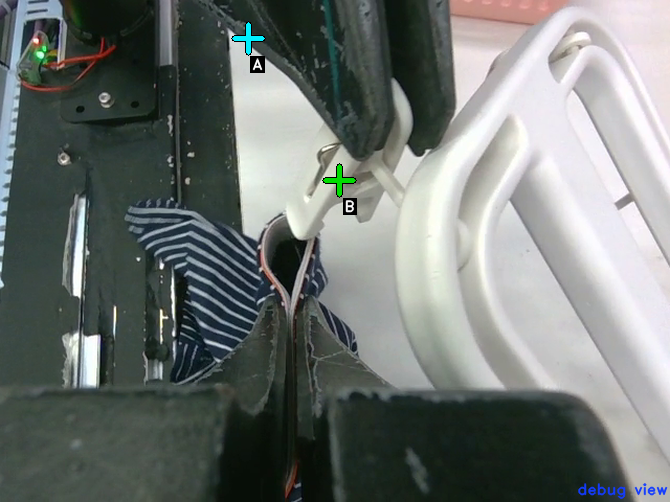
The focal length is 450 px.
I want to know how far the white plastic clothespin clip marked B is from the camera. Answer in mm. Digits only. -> 111
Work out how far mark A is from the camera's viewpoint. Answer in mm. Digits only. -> 109
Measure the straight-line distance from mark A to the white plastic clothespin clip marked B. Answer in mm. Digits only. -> 42
